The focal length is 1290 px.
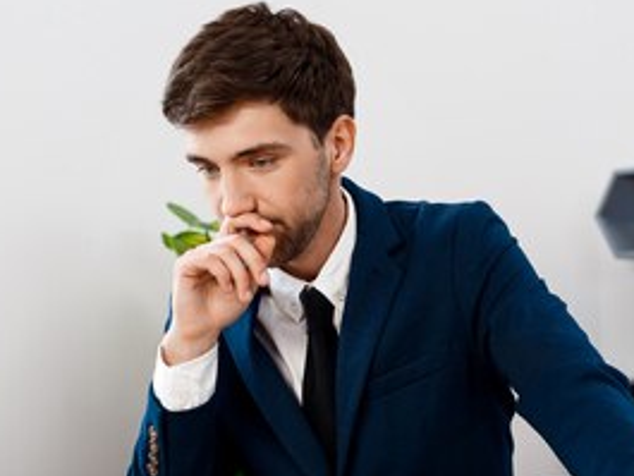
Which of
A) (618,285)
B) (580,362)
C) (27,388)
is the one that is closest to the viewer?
(580,362)

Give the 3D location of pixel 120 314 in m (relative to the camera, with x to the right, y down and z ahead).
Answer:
(-0.39, 0.15, 2.56)

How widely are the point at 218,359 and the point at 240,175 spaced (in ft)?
0.81

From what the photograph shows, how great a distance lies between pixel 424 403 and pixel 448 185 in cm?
146

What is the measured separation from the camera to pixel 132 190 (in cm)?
261

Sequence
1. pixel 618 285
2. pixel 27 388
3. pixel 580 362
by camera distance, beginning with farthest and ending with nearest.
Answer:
pixel 618 285 > pixel 27 388 > pixel 580 362

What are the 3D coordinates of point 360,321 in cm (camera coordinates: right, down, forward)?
(6, 11, 173)

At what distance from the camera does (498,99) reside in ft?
10.2

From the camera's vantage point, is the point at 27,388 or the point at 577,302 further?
the point at 577,302

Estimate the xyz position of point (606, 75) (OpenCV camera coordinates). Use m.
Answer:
(0.67, -0.38, 3.03)

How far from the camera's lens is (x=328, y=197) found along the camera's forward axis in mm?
1813

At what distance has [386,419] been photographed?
171 centimetres

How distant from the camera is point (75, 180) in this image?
250 cm

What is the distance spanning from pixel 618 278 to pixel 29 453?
142 centimetres

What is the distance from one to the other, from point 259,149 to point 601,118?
5.00 feet

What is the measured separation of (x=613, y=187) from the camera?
2.91 meters

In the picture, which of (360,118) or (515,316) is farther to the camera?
(360,118)

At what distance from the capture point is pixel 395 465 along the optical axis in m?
1.71

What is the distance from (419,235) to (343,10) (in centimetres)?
144

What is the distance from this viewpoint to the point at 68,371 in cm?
244

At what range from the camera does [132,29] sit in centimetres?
265

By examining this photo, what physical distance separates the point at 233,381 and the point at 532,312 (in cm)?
41

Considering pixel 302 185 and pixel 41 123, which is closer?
pixel 302 185
